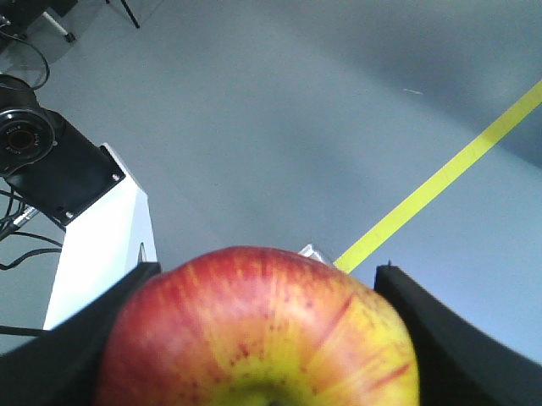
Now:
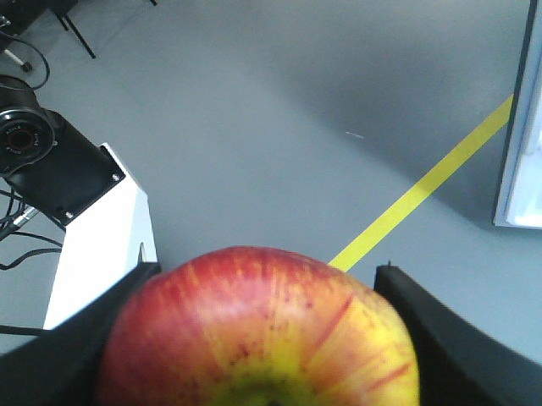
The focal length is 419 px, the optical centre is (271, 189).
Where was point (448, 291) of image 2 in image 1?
[519, 231]
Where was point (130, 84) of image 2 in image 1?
[177, 50]
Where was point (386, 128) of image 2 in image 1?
[445, 84]
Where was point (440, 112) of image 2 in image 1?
[501, 69]
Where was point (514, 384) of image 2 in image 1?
on the gripper
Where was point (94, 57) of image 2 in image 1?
[138, 27]
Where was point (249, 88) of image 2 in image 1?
[300, 51]
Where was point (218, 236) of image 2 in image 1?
[278, 186]
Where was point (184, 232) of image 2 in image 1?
[242, 183]
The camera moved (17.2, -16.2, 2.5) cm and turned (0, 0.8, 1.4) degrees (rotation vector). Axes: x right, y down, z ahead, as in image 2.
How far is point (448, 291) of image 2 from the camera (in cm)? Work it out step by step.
In image 1: (519, 231)
Lens distortion: small
Without the rotation = (519, 231) rotated by (0, -0.8, -1.4) degrees = (512, 225)
Disparity in y = 225 - 291 = -66 px
Pixels from centre = 225 - 189 = 36 px
Depth = (focal length × move down - pixels from centre × move ahead) / disparity = (419 × (-16.2) - 36 × 2.5) / (-66) = (-6787.8 - 90) / (-66) = -6877.8 / (-66) = 104.2 cm
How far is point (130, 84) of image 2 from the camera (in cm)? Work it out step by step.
In image 1: (177, 50)
Lens distortion: small
Without the rotation = (177, 50) rotated by (0, -0.8, -1.4) degrees = (167, 52)
Disparity in x = 167 - 130 = 37 px
Pixels from centre = 167 - 271 = -104 px
Depth = (focal length × move right - pixels from centre × move ahead) / disparity = (419 × 17.2 - (-104) × 2.5) / 37 = (7206.8 - (-260)) / 37 = 7466.8 / 37 = 201.8 cm
